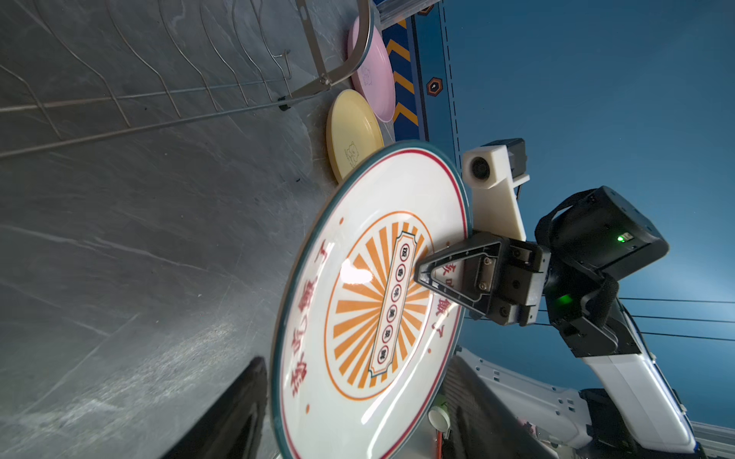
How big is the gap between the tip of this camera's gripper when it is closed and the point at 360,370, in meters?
0.080

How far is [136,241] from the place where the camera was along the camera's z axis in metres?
0.204

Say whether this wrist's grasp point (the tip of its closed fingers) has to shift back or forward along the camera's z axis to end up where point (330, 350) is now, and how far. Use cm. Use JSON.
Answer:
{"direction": "forward", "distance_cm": 4.7}

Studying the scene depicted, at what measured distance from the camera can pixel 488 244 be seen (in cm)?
20.9

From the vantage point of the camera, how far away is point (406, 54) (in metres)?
0.723

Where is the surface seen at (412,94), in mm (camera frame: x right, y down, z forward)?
(154, -347, 732)

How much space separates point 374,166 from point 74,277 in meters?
0.213

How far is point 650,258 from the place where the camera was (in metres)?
0.217

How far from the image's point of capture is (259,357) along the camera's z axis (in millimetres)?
293

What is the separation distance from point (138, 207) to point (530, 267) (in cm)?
32.0

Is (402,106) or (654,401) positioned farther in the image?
(402,106)

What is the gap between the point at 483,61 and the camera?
0.641m

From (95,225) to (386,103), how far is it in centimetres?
57.9

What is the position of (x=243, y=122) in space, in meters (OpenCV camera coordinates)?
(-0.132, -0.110, 0.296)

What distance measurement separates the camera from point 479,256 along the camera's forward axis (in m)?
0.216

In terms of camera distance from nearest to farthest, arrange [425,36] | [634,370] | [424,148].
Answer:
[424,148] → [634,370] → [425,36]

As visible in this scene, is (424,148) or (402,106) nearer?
(424,148)

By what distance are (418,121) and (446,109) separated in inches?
3.09

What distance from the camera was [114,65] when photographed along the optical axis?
0.200 meters

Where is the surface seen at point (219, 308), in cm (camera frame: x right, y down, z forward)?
(-13.9, 7.8, 25.7)

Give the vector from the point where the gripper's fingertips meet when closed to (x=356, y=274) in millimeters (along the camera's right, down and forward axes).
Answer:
(0, -24, 54)

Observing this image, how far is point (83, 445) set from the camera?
0.565ft

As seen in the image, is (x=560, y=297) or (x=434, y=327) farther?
(x=560, y=297)

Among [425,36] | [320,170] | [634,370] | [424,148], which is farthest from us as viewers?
[425,36]

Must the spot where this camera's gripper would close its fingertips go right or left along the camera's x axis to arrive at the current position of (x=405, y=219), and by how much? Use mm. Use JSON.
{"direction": "right", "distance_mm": 33}

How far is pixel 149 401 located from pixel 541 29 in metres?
0.880

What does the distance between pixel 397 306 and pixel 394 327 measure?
15 millimetres
